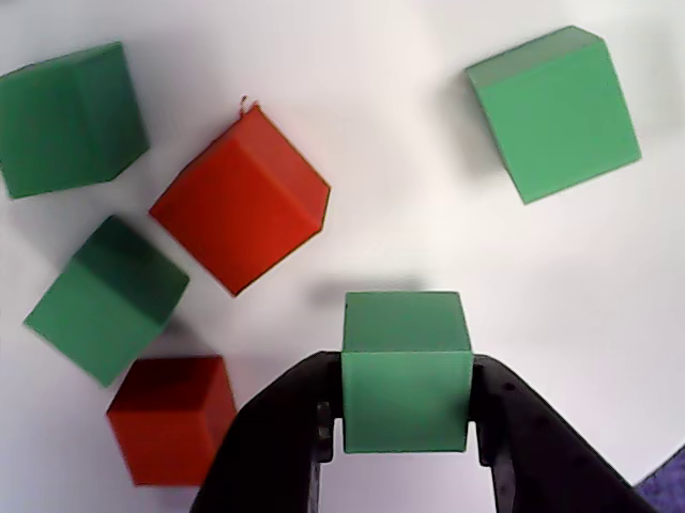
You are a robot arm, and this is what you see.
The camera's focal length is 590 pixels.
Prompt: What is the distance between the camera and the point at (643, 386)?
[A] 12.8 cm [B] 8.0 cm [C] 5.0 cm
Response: [A]

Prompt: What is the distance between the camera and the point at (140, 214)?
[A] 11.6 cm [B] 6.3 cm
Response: [A]

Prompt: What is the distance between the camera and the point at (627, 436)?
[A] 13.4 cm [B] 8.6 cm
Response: [A]

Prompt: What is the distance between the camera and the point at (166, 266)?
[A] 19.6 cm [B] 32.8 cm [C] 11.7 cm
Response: [C]

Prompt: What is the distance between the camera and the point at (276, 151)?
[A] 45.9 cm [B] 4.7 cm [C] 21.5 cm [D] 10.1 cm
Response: [D]

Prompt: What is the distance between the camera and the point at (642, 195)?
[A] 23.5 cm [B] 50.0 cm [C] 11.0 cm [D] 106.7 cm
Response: [C]

